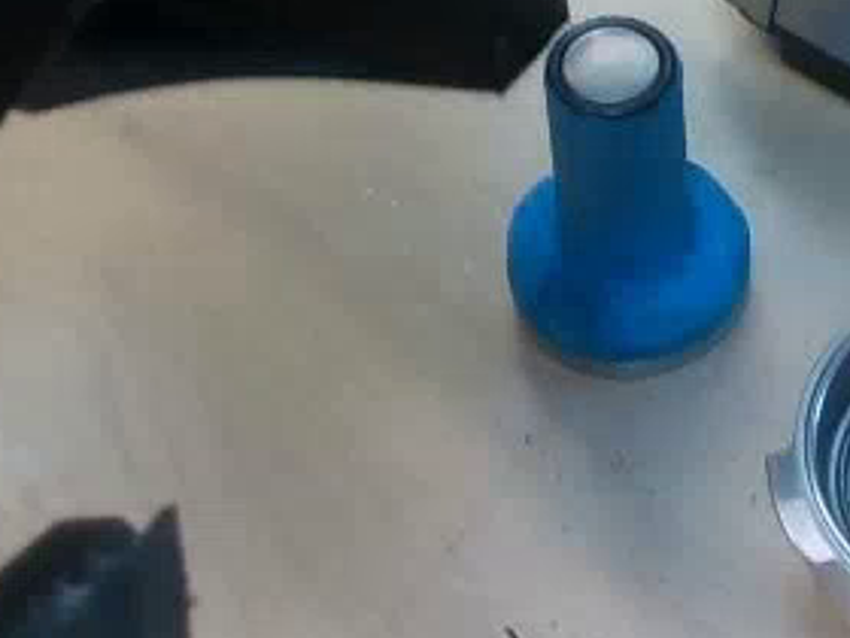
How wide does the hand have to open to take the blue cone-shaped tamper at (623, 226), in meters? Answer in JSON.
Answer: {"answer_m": 0.044}
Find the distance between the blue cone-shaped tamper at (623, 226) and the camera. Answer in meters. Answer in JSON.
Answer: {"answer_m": 0.359}
